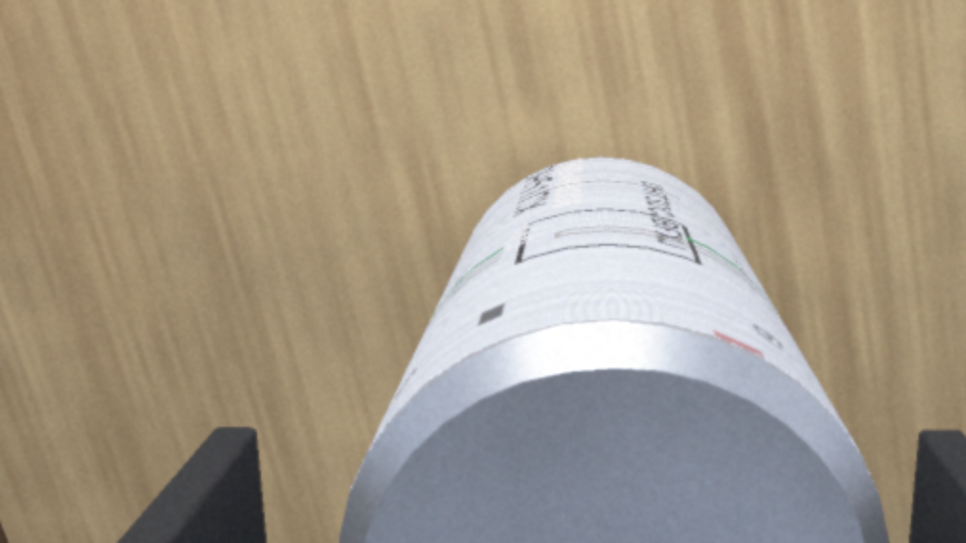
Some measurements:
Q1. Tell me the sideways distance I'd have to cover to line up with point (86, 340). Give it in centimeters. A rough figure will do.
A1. Maybe 14 centimeters to the left.

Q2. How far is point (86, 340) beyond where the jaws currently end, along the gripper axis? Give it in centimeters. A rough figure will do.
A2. 9 centimeters in the pointing direction.

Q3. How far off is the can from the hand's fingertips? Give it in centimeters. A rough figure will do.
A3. 3 centimeters in a straight line.

